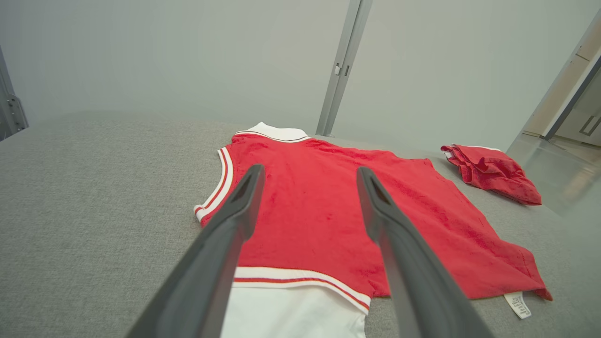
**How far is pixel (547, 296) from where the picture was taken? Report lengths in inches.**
Estimated at 10.3 inches.

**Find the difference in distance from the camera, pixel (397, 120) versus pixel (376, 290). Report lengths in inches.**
Close to 27.1 inches.

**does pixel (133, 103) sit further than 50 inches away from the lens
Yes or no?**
no

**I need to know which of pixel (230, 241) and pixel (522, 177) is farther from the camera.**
pixel (522, 177)

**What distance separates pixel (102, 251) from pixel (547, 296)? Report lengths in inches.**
The distance is about 19.3 inches.

